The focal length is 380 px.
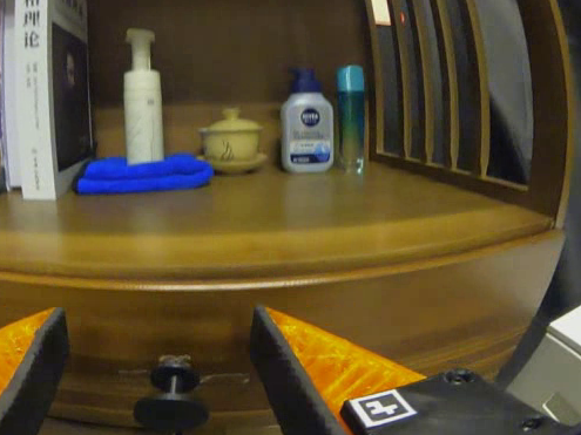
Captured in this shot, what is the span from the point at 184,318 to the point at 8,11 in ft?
1.241

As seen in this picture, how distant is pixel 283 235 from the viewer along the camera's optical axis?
0.796 feet

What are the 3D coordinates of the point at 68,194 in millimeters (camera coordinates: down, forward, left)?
(-22, 321, 208)

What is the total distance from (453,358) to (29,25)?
470mm

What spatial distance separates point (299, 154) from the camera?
448mm

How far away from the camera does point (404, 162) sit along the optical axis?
471 millimetres

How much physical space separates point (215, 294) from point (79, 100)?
33.0cm

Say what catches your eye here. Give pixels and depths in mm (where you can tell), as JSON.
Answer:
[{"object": "folded blue cloth", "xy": [146, 174], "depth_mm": 346}, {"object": "white pump bottle", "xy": [143, 102], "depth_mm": 372}, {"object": "teal bottle", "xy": [350, 116], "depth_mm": 454}, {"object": "countertop stand upright books", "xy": [27, 83], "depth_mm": 260}, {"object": "dark round knob", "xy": [170, 406]}, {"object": "small lidded cup", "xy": [234, 140], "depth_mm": 422}]

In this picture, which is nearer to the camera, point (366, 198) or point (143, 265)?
point (143, 265)

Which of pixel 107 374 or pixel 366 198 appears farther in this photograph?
pixel 366 198

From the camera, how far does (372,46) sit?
1.609ft

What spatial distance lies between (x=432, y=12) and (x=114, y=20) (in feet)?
1.356

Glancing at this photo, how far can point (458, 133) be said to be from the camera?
362 millimetres

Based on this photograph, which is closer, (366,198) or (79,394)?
(79,394)

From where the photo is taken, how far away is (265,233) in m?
0.243

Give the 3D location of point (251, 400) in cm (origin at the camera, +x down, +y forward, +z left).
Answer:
(12.4, 20.3, 1.3)

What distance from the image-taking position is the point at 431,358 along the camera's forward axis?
23.7cm

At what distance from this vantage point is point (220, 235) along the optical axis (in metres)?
0.238
